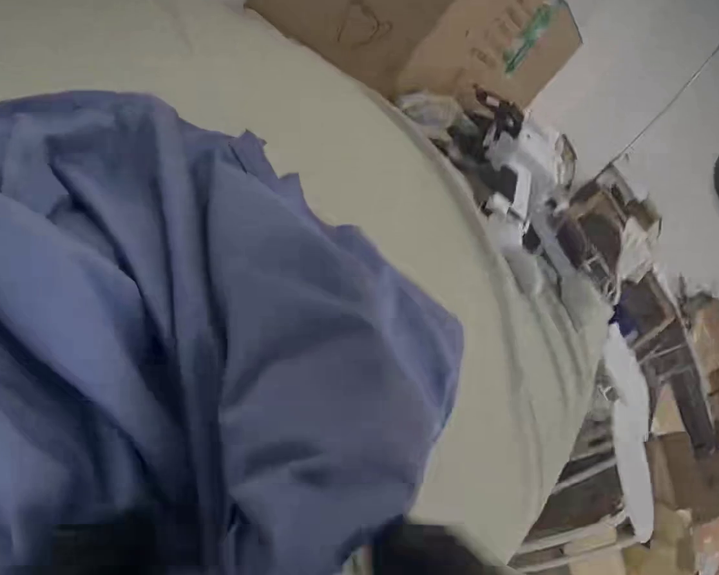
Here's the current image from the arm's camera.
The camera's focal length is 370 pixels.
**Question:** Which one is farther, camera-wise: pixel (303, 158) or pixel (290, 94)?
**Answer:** Pixel (290, 94).

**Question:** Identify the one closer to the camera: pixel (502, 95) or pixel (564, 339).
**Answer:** Pixel (564, 339).

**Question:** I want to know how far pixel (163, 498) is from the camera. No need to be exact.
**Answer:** 12 centimeters.

